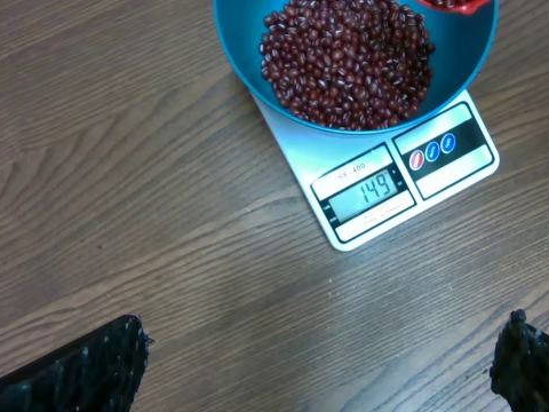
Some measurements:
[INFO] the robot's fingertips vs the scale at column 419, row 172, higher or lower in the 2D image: lower
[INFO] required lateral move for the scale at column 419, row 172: right
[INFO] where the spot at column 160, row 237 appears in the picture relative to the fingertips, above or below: above
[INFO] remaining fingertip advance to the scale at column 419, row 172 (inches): 8
